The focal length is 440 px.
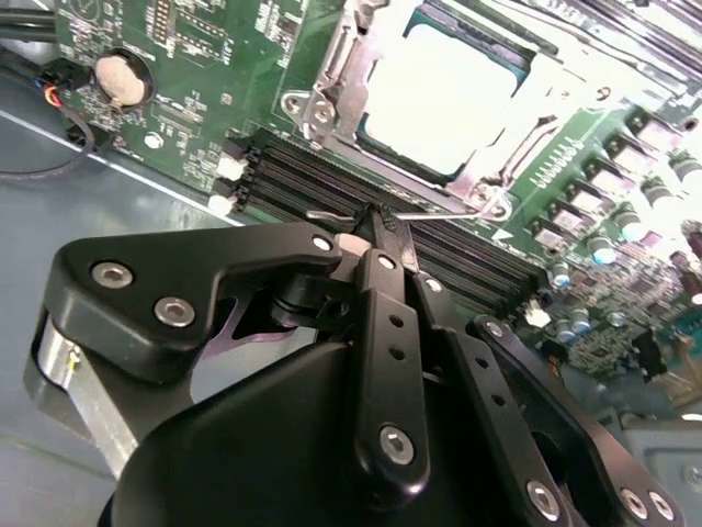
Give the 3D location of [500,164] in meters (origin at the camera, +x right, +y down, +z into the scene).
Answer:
(0.057, -0.036, 0.164)

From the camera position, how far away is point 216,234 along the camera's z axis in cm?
9.5

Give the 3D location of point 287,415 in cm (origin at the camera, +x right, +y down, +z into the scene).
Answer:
(-1.0, 2.5, 6.8)

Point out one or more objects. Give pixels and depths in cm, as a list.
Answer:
- cpu [450,92]: 14.8 cm
- thin metal lever [461,215]: 18.0 cm

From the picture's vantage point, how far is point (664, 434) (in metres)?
0.179

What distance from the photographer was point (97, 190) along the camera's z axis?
18.8 cm

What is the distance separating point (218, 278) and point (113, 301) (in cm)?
2.0

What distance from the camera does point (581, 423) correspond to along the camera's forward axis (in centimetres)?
9.5

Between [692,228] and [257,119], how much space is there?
18.0 cm

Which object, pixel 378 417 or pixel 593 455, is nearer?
pixel 378 417

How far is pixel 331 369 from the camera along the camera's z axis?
0.082 meters

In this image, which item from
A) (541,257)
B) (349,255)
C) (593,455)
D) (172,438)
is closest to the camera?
(172,438)

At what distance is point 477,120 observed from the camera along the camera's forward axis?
0.501 ft

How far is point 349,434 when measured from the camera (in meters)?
0.064

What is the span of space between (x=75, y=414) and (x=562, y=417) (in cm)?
9.9

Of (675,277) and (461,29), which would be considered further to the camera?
(675,277)

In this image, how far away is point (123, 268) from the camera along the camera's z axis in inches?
2.93

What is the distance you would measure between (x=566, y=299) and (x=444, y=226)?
7.2cm
